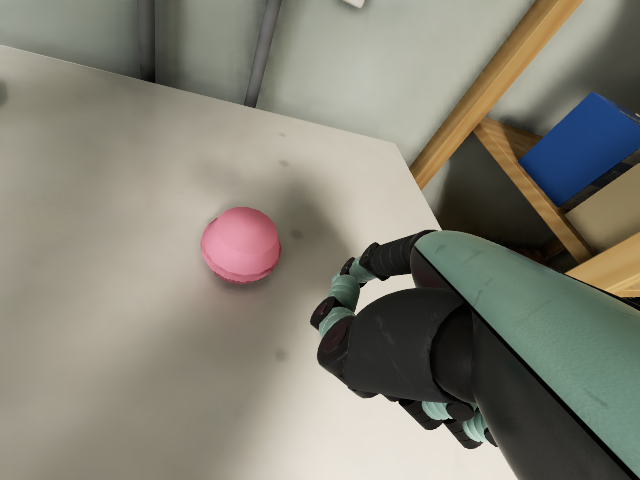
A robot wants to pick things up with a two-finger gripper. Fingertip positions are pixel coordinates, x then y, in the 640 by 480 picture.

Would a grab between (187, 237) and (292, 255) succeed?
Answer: Yes

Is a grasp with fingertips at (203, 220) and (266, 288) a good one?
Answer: Yes

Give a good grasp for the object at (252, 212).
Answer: [[187, 233], [290, 265]]

